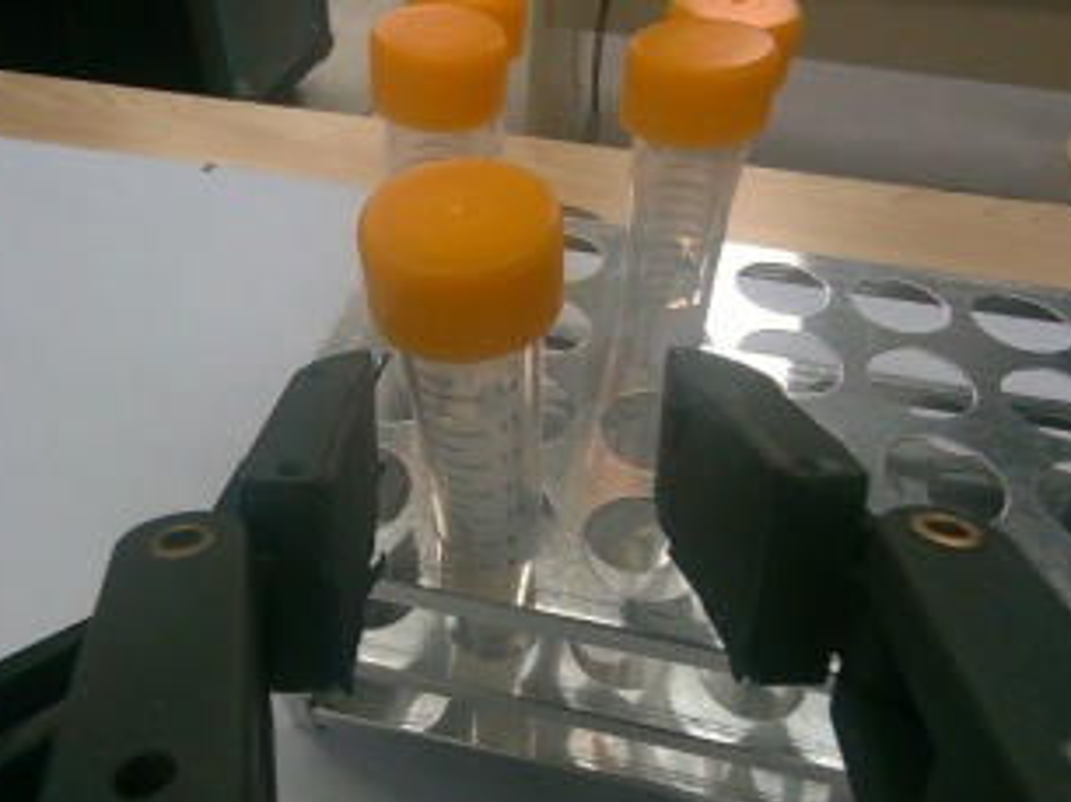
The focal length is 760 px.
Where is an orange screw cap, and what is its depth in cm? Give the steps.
Pixel: (698, 61)
Edge pixels: (624, 84), (775, 84)
Size in the image = 775 - 624 = 151 px
Real size ≈ 2.1 cm
Depth = focal length · real size / size in the image = 760 · 2.1 / 151 = 10.6 cm
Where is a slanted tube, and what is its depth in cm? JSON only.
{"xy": [463, 218], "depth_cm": 7.5}
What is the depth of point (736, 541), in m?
0.081
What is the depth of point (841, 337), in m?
0.145
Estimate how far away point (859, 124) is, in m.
1.841
